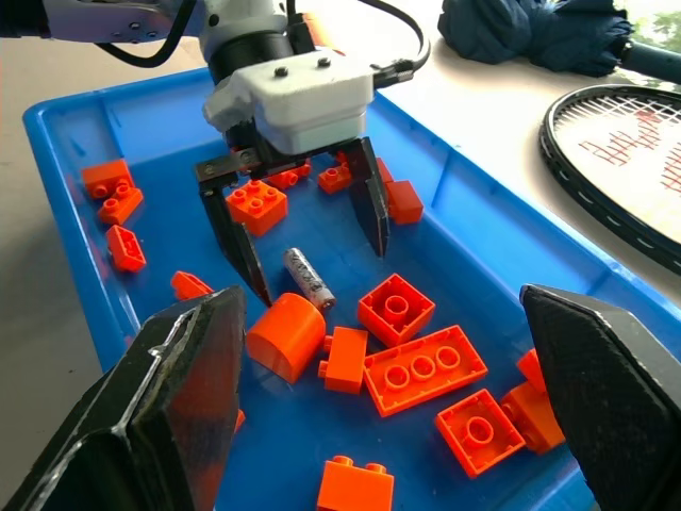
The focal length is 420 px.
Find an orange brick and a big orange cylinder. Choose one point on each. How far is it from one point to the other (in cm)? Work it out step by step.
Orange brick: pixel (256, 204), depth ≈ 27.9 cm
Big orange cylinder: pixel (284, 340), depth ≈ 20.4 cm
Gap in the image plane ≈ 8.0 cm
Depth gap = 27.9 − 20.4 = 7.5 cm
Distance = √(gap in the image plane² + depth gap²) = √(8.0² + 7.5²) = 11.0 cm
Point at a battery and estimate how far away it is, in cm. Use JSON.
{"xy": [296, 263], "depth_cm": 25.7}
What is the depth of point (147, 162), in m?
0.329
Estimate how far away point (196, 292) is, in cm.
23.6
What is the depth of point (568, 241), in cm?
22.0
